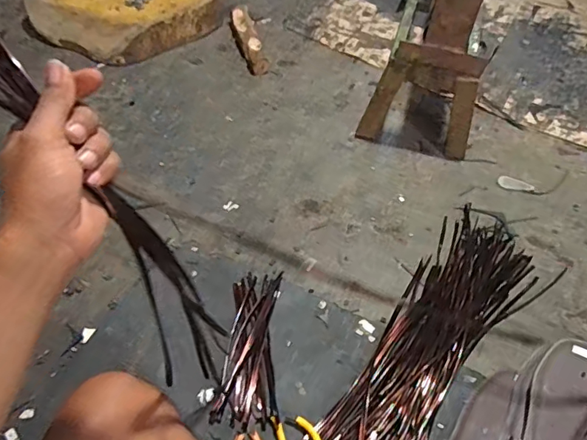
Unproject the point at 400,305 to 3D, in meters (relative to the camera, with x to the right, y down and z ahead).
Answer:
(0.186, 0.149, 0.827)

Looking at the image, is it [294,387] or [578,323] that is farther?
[578,323]

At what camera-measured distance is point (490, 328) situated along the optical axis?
32.44 inches

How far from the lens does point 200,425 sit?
679 millimetres

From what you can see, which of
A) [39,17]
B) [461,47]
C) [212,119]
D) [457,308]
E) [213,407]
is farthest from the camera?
[39,17]

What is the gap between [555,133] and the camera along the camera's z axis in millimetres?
1146

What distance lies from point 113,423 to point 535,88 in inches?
48.56

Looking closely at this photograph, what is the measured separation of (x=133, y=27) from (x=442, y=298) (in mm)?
1010

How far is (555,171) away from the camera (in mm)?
1063

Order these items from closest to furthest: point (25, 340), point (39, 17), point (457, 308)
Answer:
point (25, 340), point (457, 308), point (39, 17)

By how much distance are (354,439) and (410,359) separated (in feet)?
0.49

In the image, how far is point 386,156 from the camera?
3.568 ft

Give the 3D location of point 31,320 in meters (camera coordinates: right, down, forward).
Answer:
(-0.175, 0.068, 0.324)

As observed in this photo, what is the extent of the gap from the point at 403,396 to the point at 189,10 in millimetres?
1118

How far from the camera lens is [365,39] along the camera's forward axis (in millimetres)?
1363

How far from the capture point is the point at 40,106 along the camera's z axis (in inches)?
13.08

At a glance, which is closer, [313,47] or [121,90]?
[121,90]

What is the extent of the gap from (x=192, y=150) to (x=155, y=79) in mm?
289

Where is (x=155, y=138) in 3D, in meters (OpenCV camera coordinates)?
(-0.310, -0.181, 1.100)

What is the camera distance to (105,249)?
2.853 ft

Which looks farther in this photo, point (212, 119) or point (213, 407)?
point (212, 119)

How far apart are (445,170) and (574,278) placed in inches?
13.42

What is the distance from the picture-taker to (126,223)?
1.280ft
